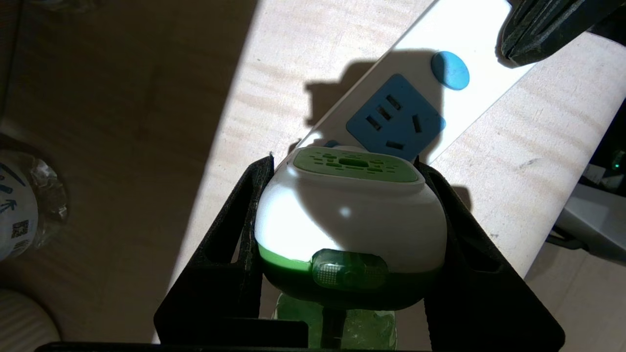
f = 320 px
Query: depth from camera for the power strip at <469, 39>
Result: Around 13.5 centimeters.
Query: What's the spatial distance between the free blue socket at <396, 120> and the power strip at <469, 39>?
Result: Around 4.6 centimeters.
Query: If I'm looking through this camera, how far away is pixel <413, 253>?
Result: Around 7.9 centimeters.
